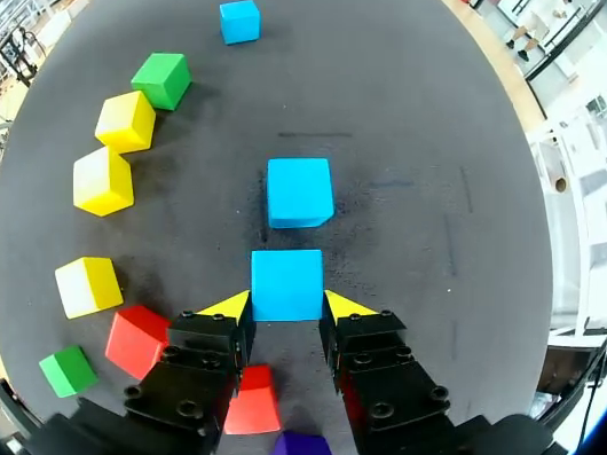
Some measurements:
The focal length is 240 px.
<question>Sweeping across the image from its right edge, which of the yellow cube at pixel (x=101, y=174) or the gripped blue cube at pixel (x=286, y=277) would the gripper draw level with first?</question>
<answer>the gripped blue cube</answer>
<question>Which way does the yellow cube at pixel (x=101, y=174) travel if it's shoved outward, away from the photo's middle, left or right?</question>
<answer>left</answer>
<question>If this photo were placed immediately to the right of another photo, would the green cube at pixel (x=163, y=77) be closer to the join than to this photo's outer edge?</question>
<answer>yes</answer>
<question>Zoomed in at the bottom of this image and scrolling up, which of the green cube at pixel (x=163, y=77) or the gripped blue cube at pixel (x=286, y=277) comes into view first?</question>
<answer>the gripped blue cube</answer>
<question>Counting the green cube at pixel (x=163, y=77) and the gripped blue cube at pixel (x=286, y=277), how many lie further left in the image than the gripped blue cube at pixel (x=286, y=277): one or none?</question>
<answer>one</answer>
